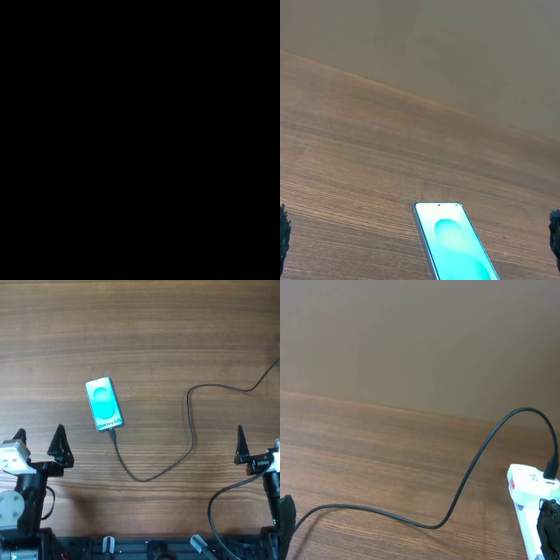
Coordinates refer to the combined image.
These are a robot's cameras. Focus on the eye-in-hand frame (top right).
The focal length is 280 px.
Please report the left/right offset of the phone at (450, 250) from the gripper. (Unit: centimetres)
2.7 cm right
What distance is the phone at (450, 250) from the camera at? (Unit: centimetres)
30.0 cm
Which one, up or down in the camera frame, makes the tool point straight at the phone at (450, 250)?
Down
